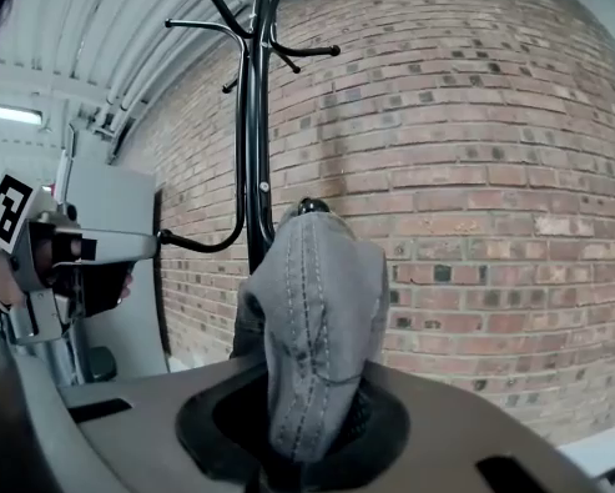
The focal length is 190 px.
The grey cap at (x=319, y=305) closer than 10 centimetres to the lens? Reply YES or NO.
YES.

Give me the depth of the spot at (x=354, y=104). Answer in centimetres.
47.6 centimetres.

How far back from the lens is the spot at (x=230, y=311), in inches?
27.5 inches.

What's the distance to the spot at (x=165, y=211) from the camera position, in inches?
37.1 inches.

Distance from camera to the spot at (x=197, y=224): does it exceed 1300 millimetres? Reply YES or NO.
NO.

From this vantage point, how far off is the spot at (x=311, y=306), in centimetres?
6.9 centimetres.

